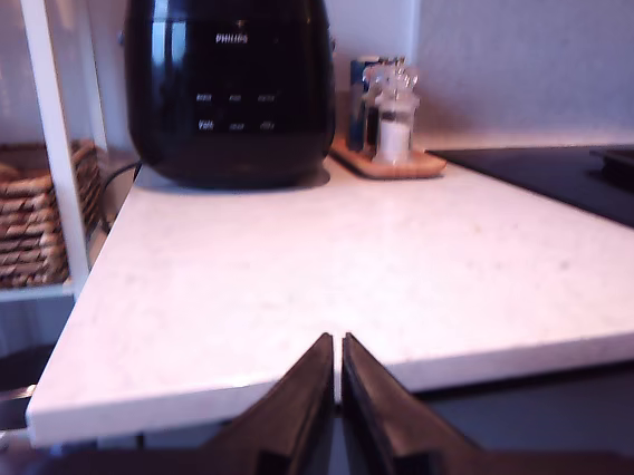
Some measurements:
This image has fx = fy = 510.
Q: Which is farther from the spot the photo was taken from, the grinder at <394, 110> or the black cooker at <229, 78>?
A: the grinder
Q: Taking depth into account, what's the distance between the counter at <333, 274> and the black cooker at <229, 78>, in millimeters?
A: 262 mm
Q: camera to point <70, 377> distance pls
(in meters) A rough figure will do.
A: 0.23 m
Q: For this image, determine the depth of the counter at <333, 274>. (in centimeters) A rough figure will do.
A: 35 cm
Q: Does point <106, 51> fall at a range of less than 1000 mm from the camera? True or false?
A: true
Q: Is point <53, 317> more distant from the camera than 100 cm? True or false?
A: false
